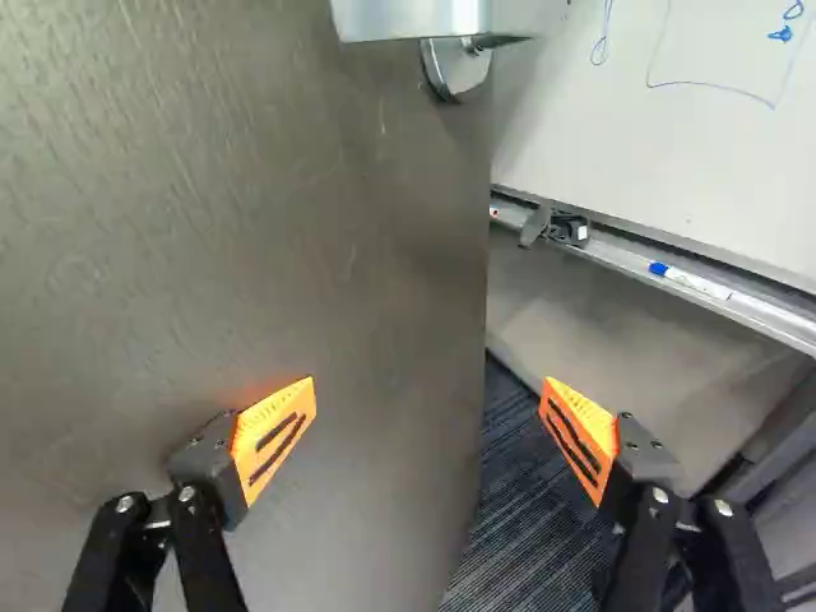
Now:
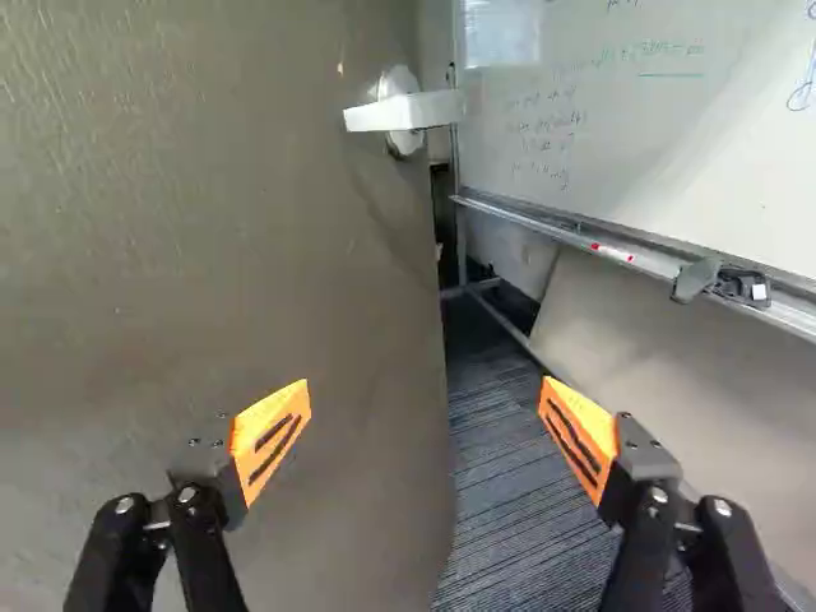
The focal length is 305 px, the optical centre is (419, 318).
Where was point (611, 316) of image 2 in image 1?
[500, 268]
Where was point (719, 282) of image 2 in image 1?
[554, 228]
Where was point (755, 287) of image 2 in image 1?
[579, 229]
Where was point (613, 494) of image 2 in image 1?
on the gripper
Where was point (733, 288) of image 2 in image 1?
[565, 232]
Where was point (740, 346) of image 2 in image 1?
[587, 281]
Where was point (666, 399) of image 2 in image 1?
[544, 334]
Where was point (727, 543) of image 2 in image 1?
on the gripper
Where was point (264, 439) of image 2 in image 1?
on the gripper
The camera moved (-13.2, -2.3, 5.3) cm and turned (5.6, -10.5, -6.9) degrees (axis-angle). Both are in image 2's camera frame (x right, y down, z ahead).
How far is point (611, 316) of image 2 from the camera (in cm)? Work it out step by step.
In image 1: (500, 268)
Lens distortion: small
Without the rotation = (500, 268) rotated by (-5.6, 10.5, 6.9) degrees = (566, 310)
Shift in x = 566 - 611 = -45 px
Pixels from centre = 566 - 419 = 147 px
Depth = (focal length * move right - pixels from centre * move ahead) / shift = (305 * (-13.2) - 147 * 5.3) / (-45) = (-4026 - 779.1) / (-45) = -4805.1 / (-45) = 106.8 cm
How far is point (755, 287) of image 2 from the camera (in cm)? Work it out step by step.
In image 1: (579, 229)
Lens distortion: too large to triangulate
Estimated depth ≈ 52.5 cm
